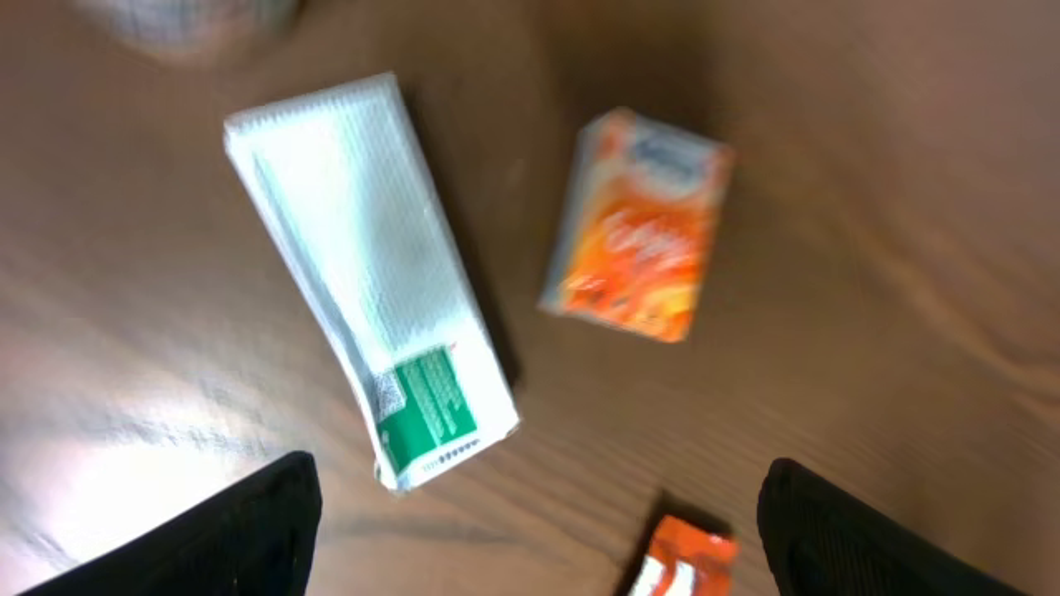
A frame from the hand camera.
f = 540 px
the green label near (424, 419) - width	0.03 m
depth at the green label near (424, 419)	0.18 m
